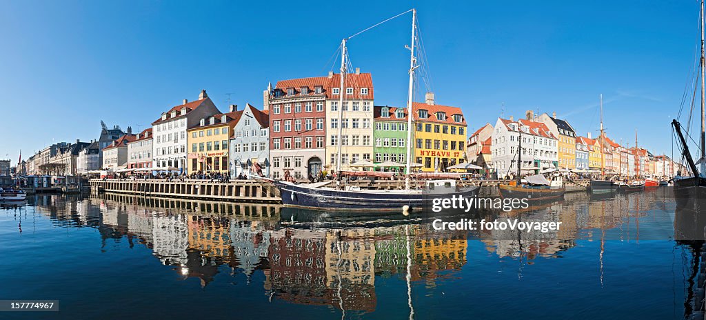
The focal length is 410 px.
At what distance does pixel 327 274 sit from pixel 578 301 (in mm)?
7902

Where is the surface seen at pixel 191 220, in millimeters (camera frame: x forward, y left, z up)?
(32938, 13063, -4874)

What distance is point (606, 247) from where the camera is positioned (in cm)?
1941

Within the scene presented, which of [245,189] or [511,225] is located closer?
[511,225]

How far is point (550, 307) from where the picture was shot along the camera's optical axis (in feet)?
36.5

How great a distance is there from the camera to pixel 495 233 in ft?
78.7

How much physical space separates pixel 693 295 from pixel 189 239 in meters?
22.1

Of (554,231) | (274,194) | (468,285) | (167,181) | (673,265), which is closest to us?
(468,285)

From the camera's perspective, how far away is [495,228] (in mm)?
26359

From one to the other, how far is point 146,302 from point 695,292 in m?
15.5

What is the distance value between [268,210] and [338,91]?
28995 mm

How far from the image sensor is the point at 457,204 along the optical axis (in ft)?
125

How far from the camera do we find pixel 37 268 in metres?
15.8

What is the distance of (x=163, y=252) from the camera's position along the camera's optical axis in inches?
744

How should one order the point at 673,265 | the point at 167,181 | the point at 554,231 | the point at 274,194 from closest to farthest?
the point at 673,265, the point at 554,231, the point at 274,194, the point at 167,181

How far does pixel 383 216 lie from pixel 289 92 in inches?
1478

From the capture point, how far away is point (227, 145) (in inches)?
2906

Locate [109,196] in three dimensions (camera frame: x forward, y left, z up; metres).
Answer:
(68.44, 40.92, -6.19)

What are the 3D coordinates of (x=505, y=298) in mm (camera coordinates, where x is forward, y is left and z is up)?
(11852, -4440, -4019)

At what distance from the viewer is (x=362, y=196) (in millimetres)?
34719

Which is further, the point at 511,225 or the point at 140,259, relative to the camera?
the point at 511,225

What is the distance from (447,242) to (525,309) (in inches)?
388
